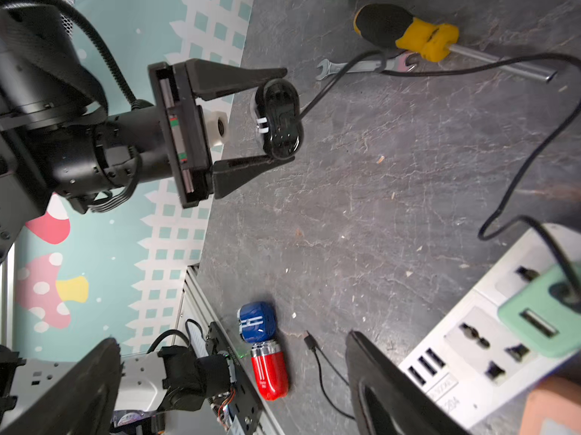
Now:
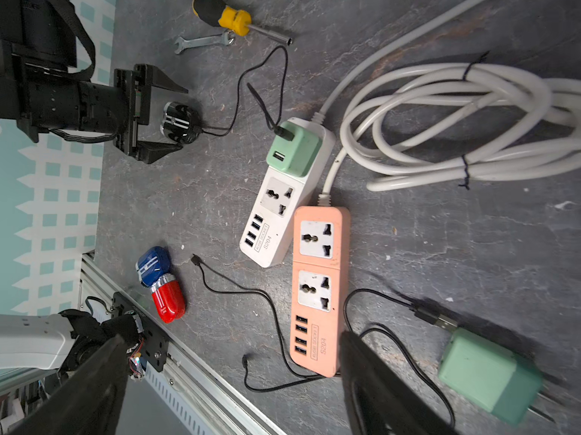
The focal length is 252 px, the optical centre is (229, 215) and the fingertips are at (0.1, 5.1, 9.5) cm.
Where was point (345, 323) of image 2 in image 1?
out of view
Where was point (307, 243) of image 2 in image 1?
out of view
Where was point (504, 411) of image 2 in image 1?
out of view
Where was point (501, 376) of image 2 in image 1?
out of view
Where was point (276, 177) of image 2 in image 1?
[492, 313]
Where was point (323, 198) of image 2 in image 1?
out of view
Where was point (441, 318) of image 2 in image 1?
out of view
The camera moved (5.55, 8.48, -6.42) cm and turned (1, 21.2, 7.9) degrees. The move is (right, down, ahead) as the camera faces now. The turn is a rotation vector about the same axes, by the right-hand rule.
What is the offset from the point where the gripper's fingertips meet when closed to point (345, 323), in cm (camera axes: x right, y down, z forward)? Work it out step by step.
Match in image 1: out of view, so can't triangulate
Depth by eye ≈ 26.1 cm
Right of the camera ≈ 12.1 cm
Down from the camera ≈ 10.4 cm
From the fingertips = (right, down, depth) - fingertips = (12.1, 10.4, 26.1) - (0.1, 5.1, 9.5) = (12.0, 5.3, 16.6) cm
Is that point where the fingertips would close? no
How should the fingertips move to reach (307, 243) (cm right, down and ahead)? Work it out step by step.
Match in image 1: out of view, so can't triangulate
Depth by eye ≈ 26.2 cm
Right of the camera ≈ 8.1 cm
Down from the camera ≈ 2.7 cm
From the fingertips = (right, down, depth) - fingertips = (8.1, 2.7, 26.2) - (0.1, 5.1, 9.5) = (8.0, -2.4, 16.7) cm
Is that point where the fingertips would close? no
